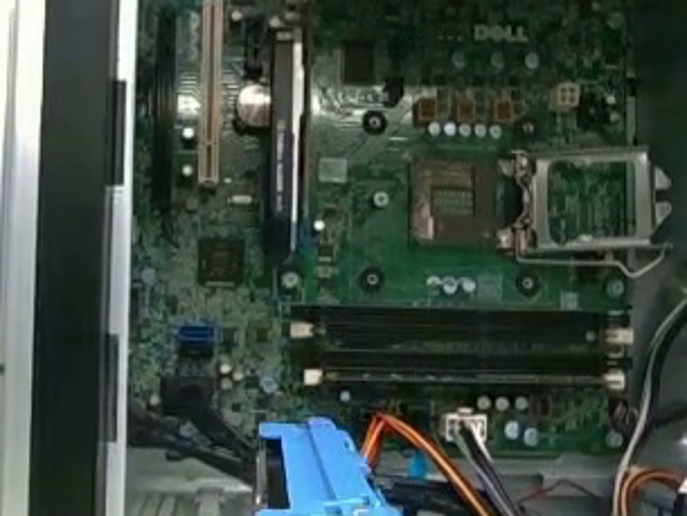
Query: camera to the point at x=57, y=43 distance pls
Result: 258 millimeters
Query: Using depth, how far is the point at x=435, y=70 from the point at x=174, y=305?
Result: 167 millimeters
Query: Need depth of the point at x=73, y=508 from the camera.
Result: 248 millimeters
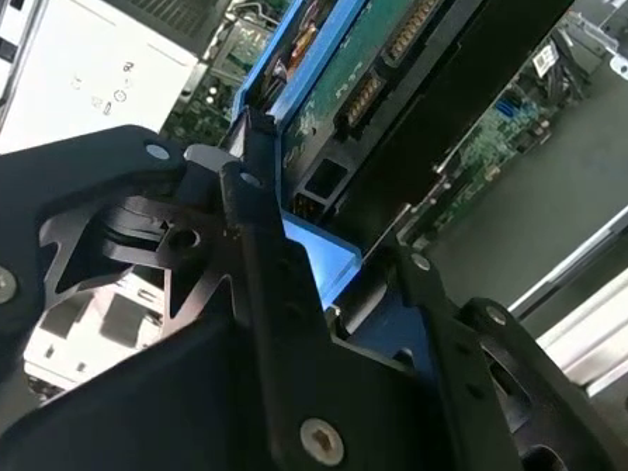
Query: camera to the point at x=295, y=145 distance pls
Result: 143 millimeters
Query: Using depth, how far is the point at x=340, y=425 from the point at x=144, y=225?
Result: 55 millimeters
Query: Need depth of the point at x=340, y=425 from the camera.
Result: 70 millimeters
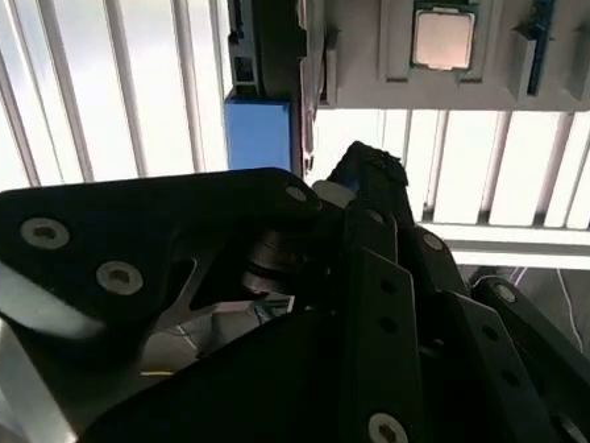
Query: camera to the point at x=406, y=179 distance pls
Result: 154 millimeters
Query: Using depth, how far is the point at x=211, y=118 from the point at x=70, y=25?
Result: 98 millimeters
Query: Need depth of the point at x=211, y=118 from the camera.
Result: 344 millimeters
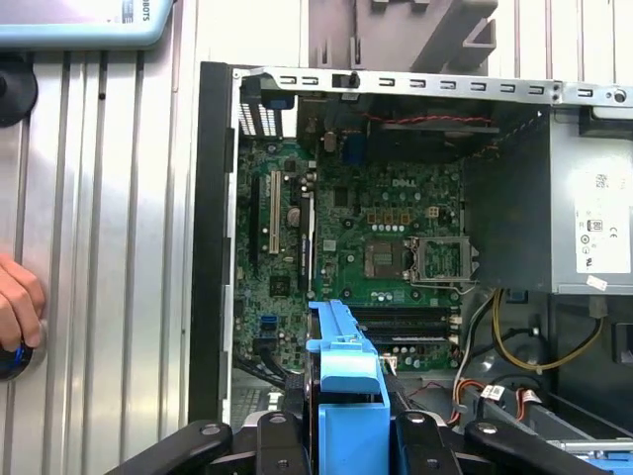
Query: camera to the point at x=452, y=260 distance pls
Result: 424 millimeters
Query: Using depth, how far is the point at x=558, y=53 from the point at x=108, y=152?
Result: 540 millimeters
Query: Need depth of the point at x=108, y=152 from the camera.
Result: 432 millimeters
